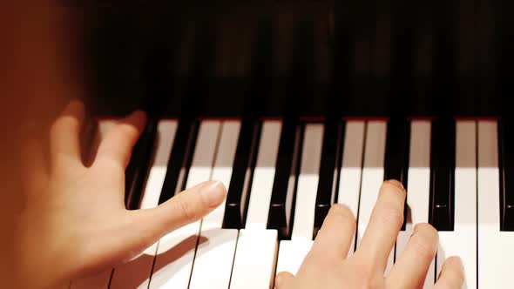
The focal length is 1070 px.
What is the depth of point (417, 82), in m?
0.81
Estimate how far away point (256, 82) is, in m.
0.83
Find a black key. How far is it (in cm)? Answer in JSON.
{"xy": [285, 179], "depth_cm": 78.9}
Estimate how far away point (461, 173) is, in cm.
78.1
